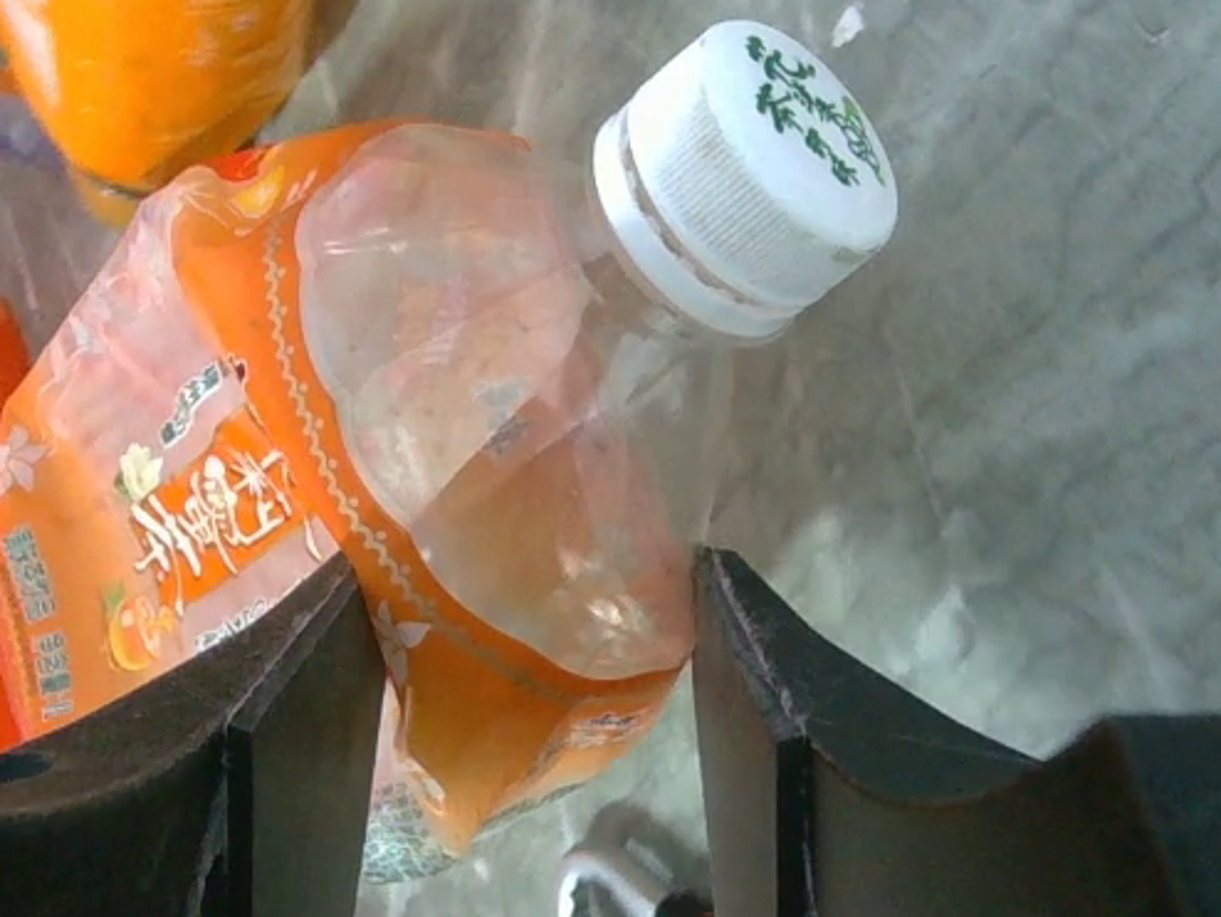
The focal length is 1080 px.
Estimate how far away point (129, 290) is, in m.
0.185
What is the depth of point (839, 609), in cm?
16.3
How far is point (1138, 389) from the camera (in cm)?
12.7
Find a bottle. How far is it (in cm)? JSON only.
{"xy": [480, 307], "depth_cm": 13.3}
